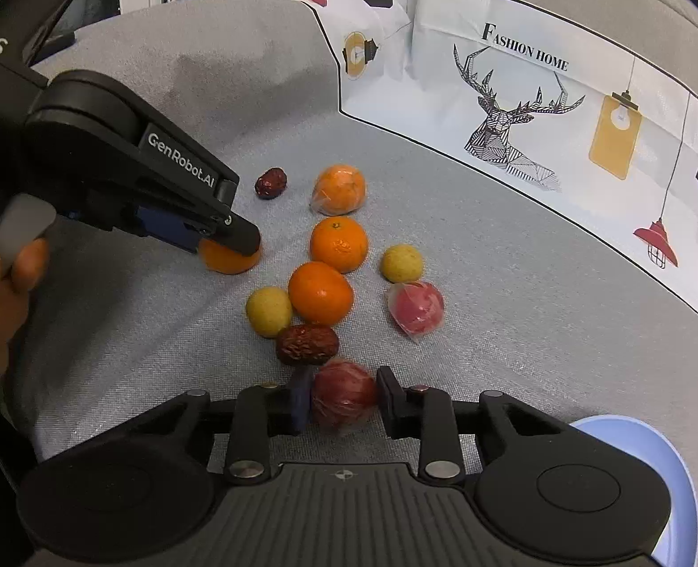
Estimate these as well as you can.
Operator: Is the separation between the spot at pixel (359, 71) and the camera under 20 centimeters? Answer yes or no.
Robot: No
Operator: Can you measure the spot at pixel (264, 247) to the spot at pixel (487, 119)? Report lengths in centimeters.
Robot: Estimated: 33.3 centimeters.
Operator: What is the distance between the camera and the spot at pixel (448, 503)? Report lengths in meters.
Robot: I'd estimate 0.047 meters.
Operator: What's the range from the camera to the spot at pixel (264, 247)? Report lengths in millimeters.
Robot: Roughly 228 millimeters from the viewpoint.
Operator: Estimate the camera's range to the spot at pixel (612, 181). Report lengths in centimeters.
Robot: Somewhere near 30.3 centimeters.
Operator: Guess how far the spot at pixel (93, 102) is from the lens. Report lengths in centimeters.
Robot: Its depth is about 6.1 centimeters.
